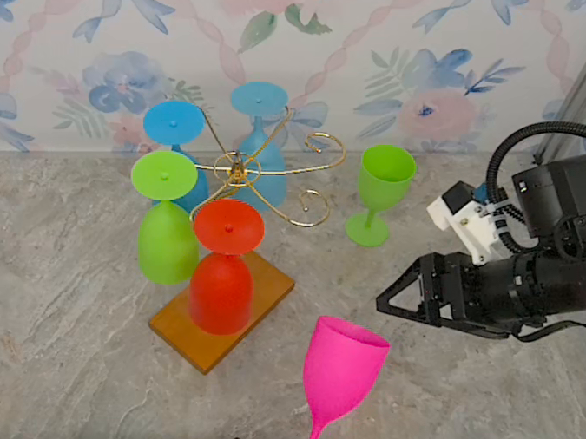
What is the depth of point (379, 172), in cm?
99.7
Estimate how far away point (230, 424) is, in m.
0.911
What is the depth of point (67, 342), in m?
0.990
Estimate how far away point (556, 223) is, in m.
0.537
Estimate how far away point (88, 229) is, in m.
1.133
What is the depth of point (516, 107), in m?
1.184
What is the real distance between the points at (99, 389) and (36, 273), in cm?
24.0
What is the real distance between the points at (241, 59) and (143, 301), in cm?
44.5
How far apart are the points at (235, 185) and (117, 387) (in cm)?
36.3
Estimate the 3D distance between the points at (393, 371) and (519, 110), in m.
0.571
